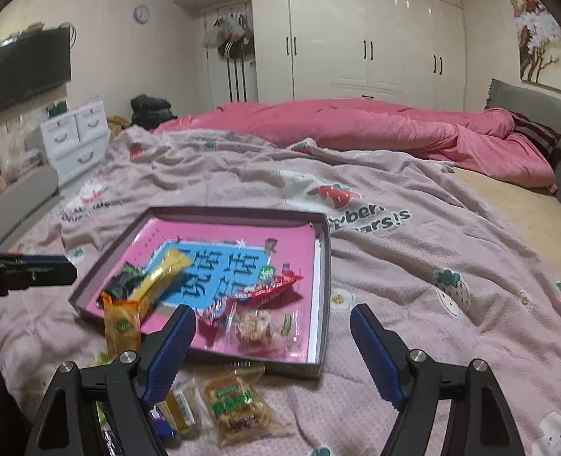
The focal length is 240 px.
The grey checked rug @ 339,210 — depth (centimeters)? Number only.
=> not visible
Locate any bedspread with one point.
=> 433,321
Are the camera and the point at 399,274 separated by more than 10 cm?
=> yes
